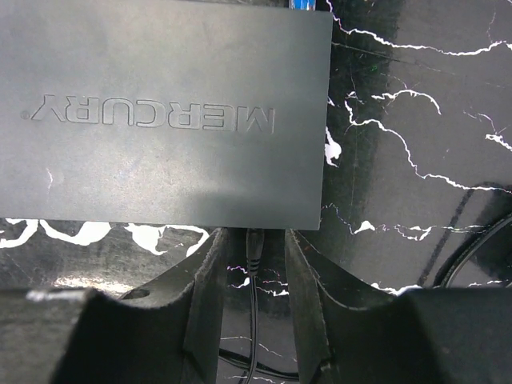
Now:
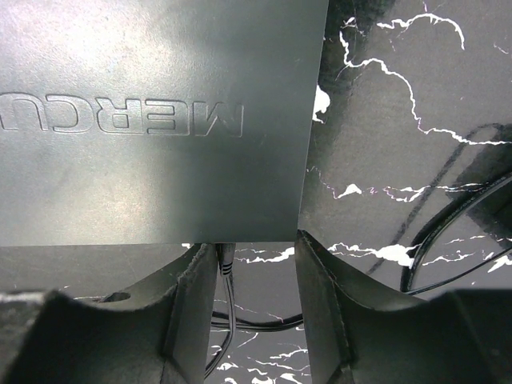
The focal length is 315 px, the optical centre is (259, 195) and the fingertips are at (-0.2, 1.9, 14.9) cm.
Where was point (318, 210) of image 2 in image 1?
[338, 244]
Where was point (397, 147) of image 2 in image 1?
[400, 189]
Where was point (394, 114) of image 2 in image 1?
[393, 162]
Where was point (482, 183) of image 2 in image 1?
[484, 225]
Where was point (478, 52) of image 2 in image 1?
[452, 116]
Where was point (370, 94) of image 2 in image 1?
[371, 145]
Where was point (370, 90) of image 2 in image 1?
[371, 142]
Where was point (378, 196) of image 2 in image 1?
[390, 233]
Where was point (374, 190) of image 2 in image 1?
[386, 228]
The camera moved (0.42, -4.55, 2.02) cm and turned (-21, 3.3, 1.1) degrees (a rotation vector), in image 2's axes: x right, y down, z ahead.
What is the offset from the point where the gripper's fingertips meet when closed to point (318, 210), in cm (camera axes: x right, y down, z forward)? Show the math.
Same point in image 1: (338, 244)
Lens distortion: small
Corrected for the turn = (338, 244) rotated by (21, -3.3, -1.1) degrees = (319, 126)
Shift in y = 126 - 210 = -84 px
Pixels from centre = 126 - 195 = -69 px
Depth = (focal length * move down - pixels from centre * move ahead) / shift = (315 * (-4.55) - (-69) * 2.02) / (-84) = (-1433.25 - (-139.38)) / (-84) = -1293.87 / (-84) = 15.4 cm
Right of the camera = (x - centre x) * depth / focal length = (318 - 259) * 15.4 / 315 = 2.9 cm
Down from the camera = (y - centre y) * depth / focal length = (210 - 195) * 15.4 / 315 = 0.7 cm
From the fingertips = (right, down, depth) - fingertips = (2.9, 0.7, 15.4) - (-0.2, 1.9, 14.9) = (3.1, -1.2, 0.5) cm
Between the fingers? maybe
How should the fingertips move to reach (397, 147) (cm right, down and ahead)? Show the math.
Same point in image 1: (400, 189)
Lens distortion: small
Corrected for the turn = (400, 189) rotated by (21, -3.3, -1.1) degrees = (387, 66)
Shift in y = 66 - 147 = -81 px
Pixels from centre = 66 - 195 = -129 px
Depth = (focal length * move down - pixels from centre * move ahead) / shift = (315 * (-4.55) - (-129) * 2.02) / (-81) = (-1433.25 - (-260.58)) / (-81) = -1172.67 / (-81) = 14.5 cm
Right of the camera = (x - centre x) * depth / focal length = (397 - 259) * 14.5 / 315 = 6.4 cm
Down from the camera = (y - centre y) * depth / focal length = (147 - 195) * 14.5 / 315 = -2.2 cm
From the fingertips = (right, down, depth) - fingertips = (6.4, -2.2, 14.5) - (-0.2, 1.9, 14.9) = (6.6, -4.1, -0.4) cm
Between the fingers? no
